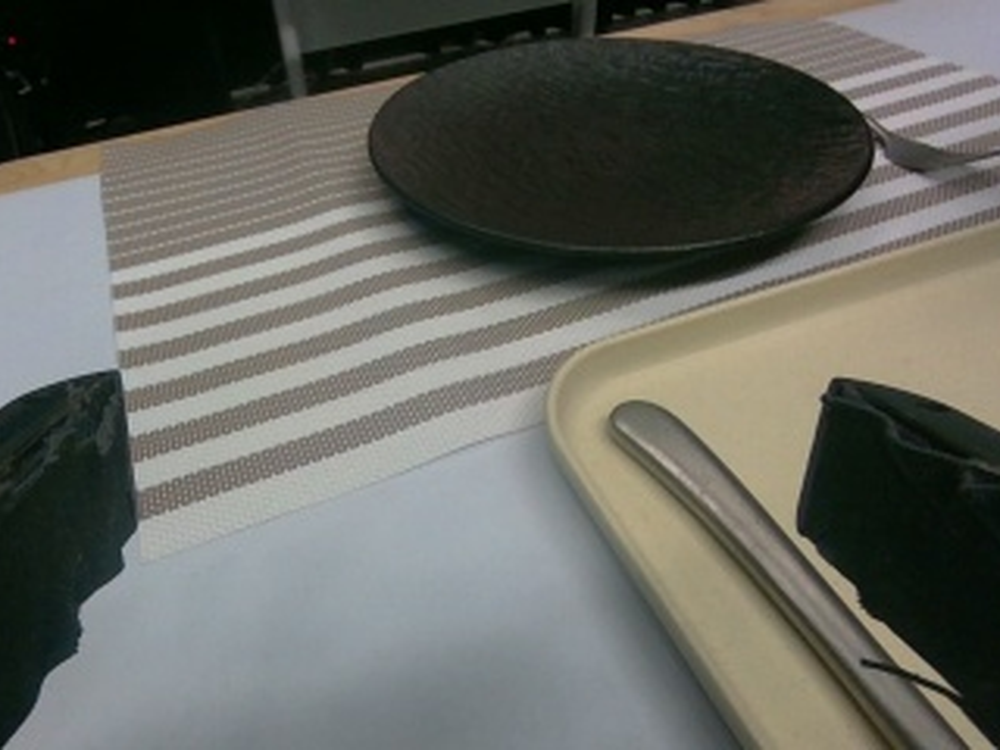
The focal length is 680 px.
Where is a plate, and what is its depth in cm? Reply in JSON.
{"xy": [623, 139], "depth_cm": 31.5}
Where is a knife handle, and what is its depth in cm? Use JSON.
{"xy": [742, 529], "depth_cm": 16.5}
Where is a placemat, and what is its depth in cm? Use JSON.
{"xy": [273, 314], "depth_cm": 25.4}
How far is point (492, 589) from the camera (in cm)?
16.7
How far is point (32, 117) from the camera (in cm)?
139.4
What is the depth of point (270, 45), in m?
1.587
